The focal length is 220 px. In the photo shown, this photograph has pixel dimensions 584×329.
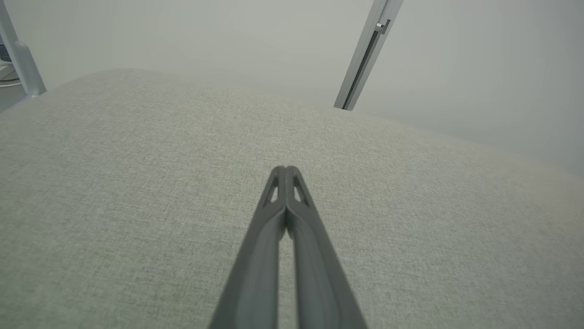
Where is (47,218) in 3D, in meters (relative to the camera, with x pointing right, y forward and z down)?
(-0.175, 0.150, 0.044)

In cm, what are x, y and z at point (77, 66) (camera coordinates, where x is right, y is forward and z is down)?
(-67.9, 67.3, -28.5)

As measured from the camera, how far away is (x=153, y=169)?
0.201 meters

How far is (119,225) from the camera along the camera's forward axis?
0.514 ft

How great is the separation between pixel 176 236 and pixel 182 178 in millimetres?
57

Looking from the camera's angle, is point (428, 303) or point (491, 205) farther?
point (491, 205)

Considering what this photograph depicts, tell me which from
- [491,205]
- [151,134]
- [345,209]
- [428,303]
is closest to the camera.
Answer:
[428,303]

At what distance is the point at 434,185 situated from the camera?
0.270 metres

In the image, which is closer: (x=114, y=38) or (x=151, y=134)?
(x=151, y=134)

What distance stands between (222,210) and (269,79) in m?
0.559

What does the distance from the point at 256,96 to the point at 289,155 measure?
0.176 metres

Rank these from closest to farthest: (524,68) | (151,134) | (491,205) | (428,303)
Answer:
(428,303)
(151,134)
(491,205)
(524,68)

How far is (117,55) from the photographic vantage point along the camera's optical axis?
2.117 feet

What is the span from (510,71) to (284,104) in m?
0.688

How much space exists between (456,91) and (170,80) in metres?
0.753

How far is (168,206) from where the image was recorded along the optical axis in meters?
0.176

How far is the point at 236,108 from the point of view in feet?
1.055

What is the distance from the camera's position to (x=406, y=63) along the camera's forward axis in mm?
626

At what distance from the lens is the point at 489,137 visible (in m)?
0.732

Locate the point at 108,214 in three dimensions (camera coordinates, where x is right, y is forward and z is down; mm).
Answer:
(-136, 161, 43)

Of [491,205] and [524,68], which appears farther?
[524,68]

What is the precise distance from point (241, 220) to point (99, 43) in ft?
2.578

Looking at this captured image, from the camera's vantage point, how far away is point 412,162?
0.302m
